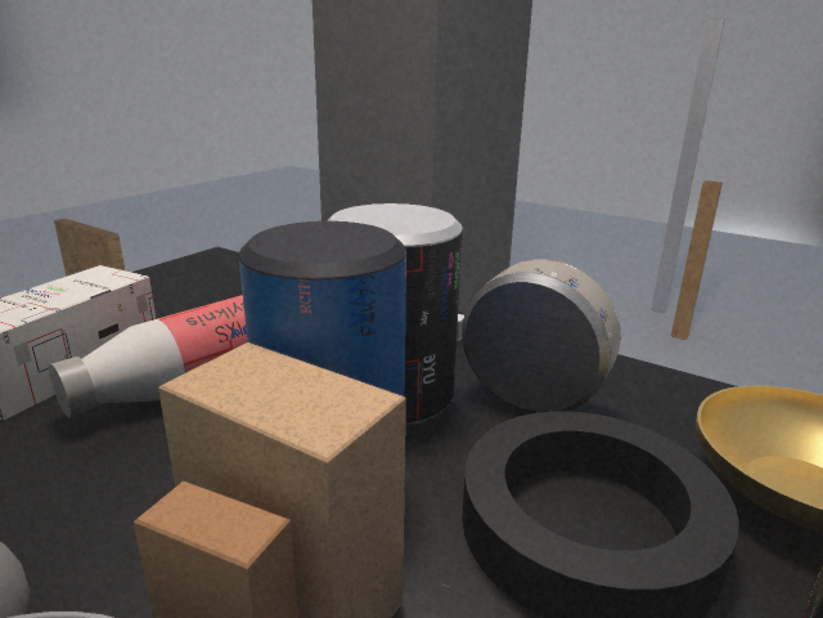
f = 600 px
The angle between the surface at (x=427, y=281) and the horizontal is 90°.
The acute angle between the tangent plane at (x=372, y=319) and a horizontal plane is 90°.
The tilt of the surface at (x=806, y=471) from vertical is 90°.
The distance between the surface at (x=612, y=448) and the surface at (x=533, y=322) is 7.6 centimetres.
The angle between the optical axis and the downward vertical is 67°.
